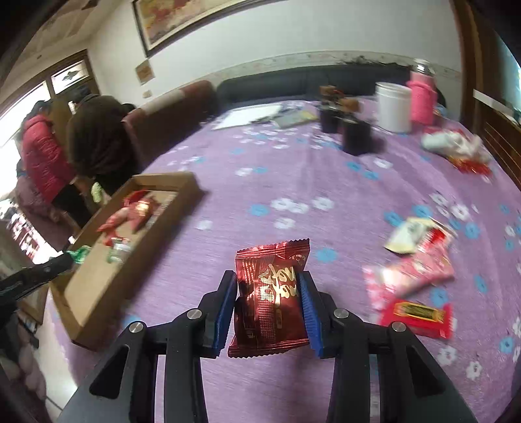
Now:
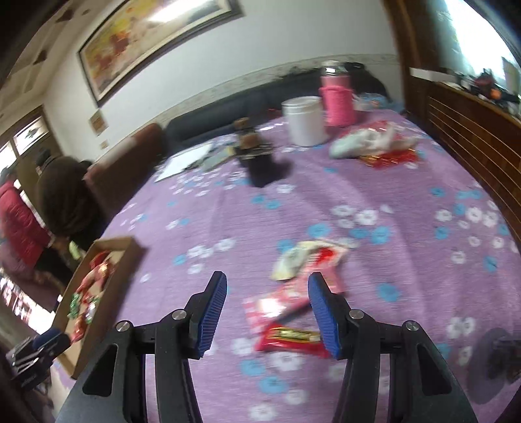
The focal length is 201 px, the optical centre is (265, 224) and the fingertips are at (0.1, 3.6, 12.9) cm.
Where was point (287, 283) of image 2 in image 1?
[411, 257]
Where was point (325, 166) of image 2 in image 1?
[418, 154]
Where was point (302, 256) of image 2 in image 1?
[420, 231]
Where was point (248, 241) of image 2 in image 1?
[350, 205]
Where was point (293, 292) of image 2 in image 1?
[420, 266]
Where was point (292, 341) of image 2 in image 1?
[420, 319]
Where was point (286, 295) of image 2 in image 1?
[415, 268]
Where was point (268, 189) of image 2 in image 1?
[363, 159]
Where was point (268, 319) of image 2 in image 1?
[392, 293]
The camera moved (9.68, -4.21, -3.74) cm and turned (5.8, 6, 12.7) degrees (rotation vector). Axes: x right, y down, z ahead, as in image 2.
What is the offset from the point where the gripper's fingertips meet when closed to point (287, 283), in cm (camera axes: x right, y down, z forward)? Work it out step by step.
Match in image 1: (411, 257)
Lens distortion: too large to triangulate
Estimated depth ~ 18.6 cm
Right of the camera ~ 2.0 cm
Down from the camera ~ 5.7 cm
From the fingertips = (right, down, depth) - fingertips = (2.0, 5.7, 18.6) - (0.1, 3.6, 12.9) = (1.9, 2.1, 5.7) cm
If I closed now, would that point be between the fingertips? no
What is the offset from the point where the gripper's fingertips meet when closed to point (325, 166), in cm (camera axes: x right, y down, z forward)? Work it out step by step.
Match in image 1: (418, 154)
Lens distortion: too large to triangulate
Estimated depth ~ 32.2 cm
Right of the camera ~ 10.2 cm
Down from the camera ~ -9.9 cm
From the fingertips = (right, down, depth) - fingertips = (10.2, -9.9, 32.2) - (0.1, 3.6, 12.9) = (10.1, -13.5, 19.3) cm
If I closed now, would that point be between the fingertips? no
